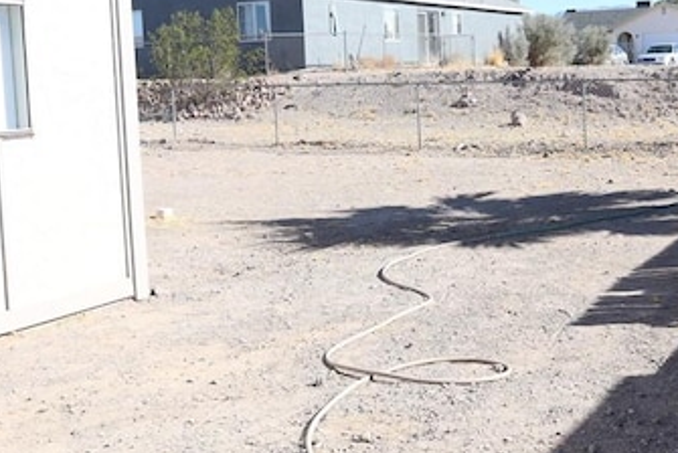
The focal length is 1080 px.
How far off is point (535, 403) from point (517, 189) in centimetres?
972

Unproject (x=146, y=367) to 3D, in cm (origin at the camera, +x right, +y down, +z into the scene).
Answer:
(-124, 91, 726)

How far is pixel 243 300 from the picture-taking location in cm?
909

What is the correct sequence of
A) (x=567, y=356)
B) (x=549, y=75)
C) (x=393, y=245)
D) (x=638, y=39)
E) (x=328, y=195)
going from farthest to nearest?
(x=638, y=39), (x=549, y=75), (x=328, y=195), (x=393, y=245), (x=567, y=356)

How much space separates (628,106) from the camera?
26.1 m

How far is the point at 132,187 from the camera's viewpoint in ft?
30.3

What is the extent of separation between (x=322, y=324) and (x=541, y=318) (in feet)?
5.29

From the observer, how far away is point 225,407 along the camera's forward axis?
6297 millimetres

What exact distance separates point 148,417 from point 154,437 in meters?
0.35

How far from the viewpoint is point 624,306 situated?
7940 millimetres

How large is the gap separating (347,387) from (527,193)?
29.3 feet

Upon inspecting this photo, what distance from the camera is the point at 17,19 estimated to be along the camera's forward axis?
8.09 metres

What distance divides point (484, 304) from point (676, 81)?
19402mm

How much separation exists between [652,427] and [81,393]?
342 centimetres

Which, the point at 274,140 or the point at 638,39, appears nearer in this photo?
the point at 274,140

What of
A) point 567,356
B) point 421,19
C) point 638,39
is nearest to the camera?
point 567,356

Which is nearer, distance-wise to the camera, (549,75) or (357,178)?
(357,178)

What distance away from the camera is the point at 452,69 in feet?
122

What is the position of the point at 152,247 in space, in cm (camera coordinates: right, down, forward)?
(-200, 22, 1198)

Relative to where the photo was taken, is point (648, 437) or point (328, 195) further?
point (328, 195)

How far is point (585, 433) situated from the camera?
212 inches

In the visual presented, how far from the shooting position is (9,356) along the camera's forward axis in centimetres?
772

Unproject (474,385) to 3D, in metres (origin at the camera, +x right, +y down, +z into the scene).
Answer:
(0.80, 0.93, 6.34)
